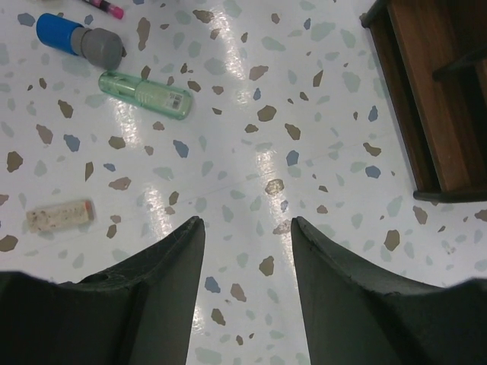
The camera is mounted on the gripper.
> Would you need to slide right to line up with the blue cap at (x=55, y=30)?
No
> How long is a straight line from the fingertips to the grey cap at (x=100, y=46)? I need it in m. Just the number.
0.211
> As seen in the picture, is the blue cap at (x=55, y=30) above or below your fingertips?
Above
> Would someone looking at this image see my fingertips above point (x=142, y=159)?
No
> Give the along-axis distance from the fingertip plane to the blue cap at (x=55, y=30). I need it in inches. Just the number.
7.2
